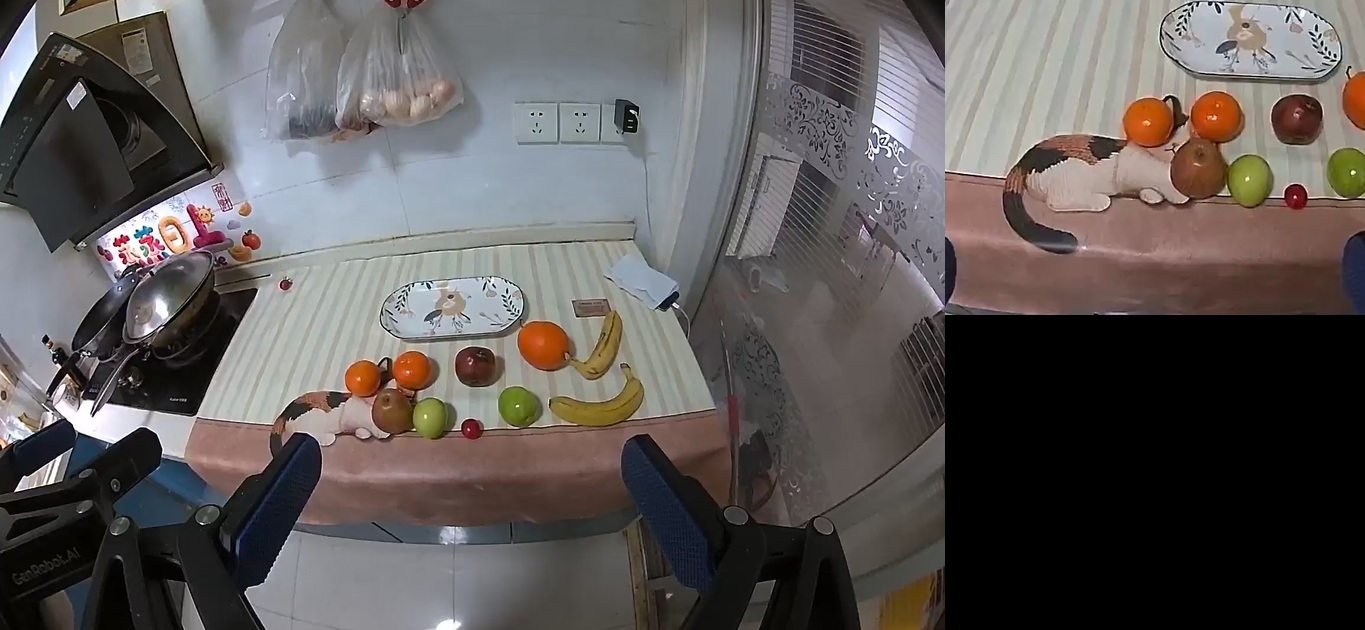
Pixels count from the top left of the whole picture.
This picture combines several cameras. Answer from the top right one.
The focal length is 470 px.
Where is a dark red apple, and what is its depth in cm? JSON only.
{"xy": [1295, 118], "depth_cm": 55.3}
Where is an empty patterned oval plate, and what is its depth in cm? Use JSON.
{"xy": [1250, 39], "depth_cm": 70.6}
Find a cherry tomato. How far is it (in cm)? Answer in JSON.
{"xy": [1295, 197], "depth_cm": 52.4}
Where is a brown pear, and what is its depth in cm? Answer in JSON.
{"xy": [1198, 165], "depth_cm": 51.5}
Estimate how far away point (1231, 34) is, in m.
0.715
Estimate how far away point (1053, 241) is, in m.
0.513
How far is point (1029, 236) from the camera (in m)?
0.517
